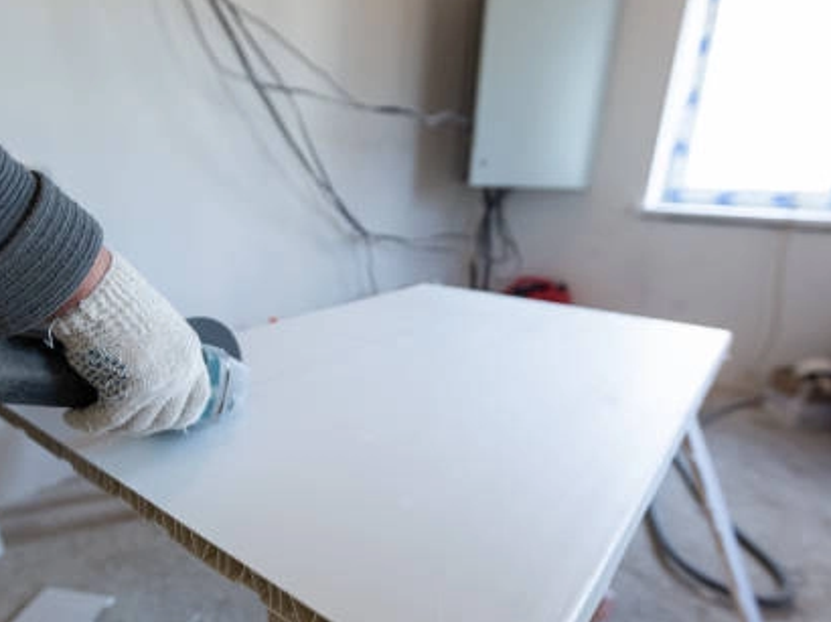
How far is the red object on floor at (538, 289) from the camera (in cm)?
260.0
